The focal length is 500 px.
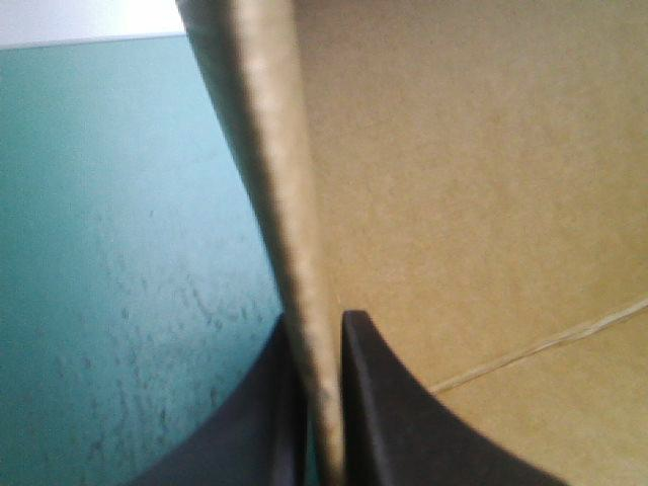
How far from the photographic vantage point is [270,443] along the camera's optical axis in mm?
68

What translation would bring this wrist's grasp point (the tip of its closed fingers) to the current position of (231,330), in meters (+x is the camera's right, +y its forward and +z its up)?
(-0.064, 0.232, -0.048)

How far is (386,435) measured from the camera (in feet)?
0.226

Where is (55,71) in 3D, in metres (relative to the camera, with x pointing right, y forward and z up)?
(-0.272, 0.520, 0.151)

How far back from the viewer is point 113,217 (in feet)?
1.219

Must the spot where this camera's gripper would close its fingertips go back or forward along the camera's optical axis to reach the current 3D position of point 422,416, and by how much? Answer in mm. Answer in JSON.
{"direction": "back", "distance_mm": 46}

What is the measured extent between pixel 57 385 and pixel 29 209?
128 millimetres

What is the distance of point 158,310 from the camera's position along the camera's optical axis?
0.347 metres

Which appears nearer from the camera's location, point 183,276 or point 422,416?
point 422,416

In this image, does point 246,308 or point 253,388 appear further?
point 246,308

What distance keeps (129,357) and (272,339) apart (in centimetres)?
26.5

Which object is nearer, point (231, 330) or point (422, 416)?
point (422, 416)

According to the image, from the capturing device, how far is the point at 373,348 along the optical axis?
0.314 ft

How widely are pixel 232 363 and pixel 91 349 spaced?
0.091m

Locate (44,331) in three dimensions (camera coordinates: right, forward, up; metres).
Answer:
(-0.178, 0.326, -0.073)

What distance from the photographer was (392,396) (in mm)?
80

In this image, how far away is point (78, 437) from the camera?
0.997 feet

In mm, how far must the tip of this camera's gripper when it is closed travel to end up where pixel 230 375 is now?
239

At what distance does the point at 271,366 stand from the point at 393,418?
26 mm

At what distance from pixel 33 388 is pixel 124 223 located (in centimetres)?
12.2

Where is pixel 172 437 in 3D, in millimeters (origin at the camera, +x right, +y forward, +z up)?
(-91, 314, -137)

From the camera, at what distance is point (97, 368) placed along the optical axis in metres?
0.324

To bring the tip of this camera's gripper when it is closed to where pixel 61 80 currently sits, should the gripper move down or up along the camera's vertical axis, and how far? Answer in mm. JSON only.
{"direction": "up", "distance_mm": 171}

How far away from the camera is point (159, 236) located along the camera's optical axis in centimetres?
37.1

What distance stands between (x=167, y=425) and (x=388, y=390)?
0.276 metres
